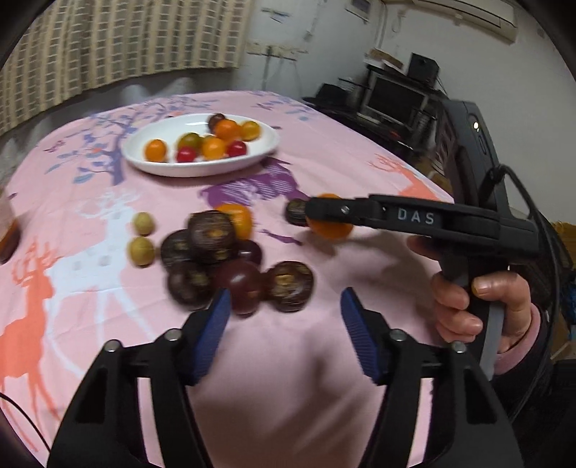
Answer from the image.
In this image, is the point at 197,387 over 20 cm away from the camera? No
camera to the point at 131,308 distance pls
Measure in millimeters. About 136 mm.
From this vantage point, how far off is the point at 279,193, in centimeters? Estimated at 27.6 cm.
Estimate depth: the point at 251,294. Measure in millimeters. About 144 mm from the camera.
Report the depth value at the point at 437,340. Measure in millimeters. That's 155 mm.
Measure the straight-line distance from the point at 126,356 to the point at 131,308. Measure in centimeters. Best guess: 9.6 cm.
